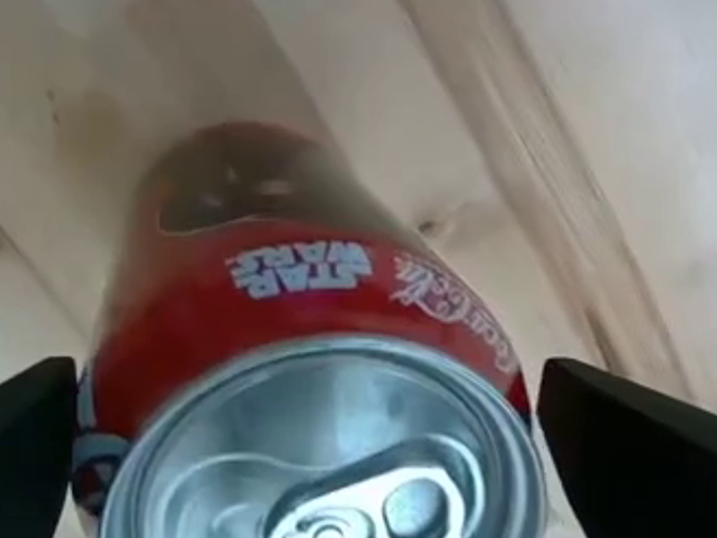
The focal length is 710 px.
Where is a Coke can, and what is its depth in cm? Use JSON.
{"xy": [304, 480], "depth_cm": 8.7}
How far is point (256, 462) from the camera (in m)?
0.086
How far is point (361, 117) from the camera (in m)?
0.189
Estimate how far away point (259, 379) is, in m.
0.082
